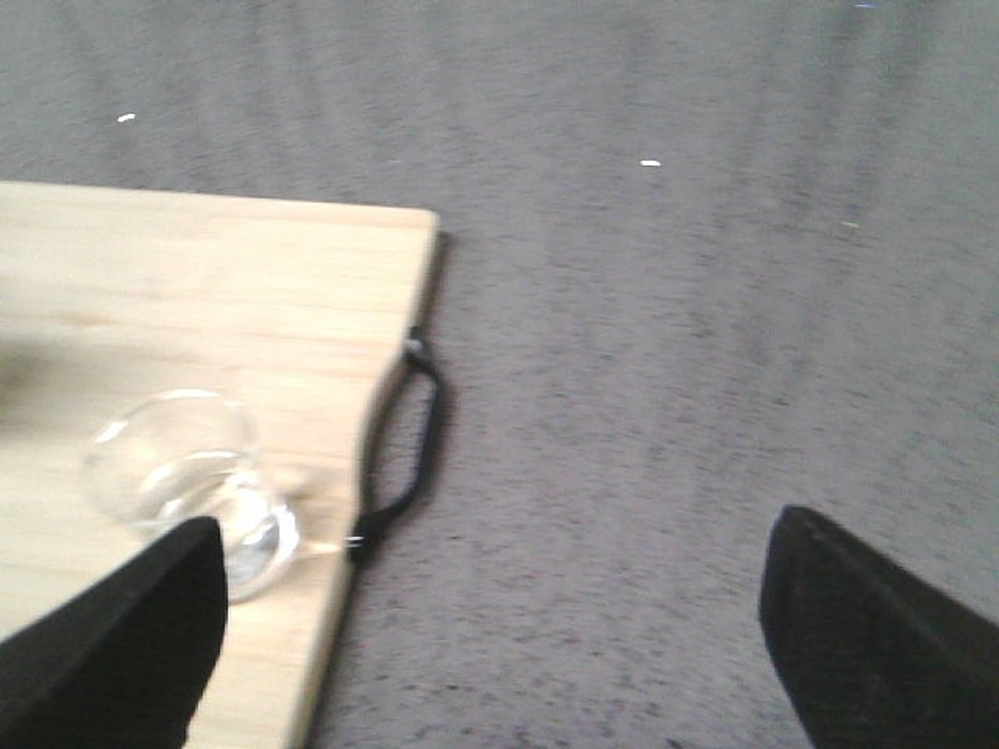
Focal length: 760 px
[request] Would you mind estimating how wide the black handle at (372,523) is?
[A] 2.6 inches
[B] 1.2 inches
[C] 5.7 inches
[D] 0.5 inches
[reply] B
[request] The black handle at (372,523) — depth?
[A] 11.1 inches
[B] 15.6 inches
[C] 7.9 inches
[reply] A
